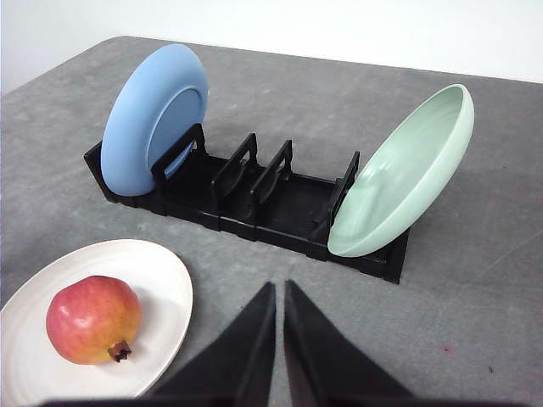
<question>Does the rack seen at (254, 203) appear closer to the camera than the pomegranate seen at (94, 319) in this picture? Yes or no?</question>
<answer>no</answer>
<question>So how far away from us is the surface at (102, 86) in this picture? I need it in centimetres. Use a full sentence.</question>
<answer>The surface at (102, 86) sits 81.0 cm from the camera.</answer>
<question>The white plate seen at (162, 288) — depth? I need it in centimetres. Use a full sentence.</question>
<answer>From the viewpoint of this photo, the white plate seen at (162, 288) is 42.1 cm away.</answer>
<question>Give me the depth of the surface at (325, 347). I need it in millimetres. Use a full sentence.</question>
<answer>The z-distance from the camera to the surface at (325, 347) is 83 mm.</answer>
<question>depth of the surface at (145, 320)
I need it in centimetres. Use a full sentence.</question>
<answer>The z-distance from the camera to the surface at (145, 320) is 40.0 cm.</answer>
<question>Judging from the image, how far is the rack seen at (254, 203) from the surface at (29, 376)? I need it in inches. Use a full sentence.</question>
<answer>The distance from the rack seen at (254, 203) to the surface at (29, 376) is 10.8 in.</answer>
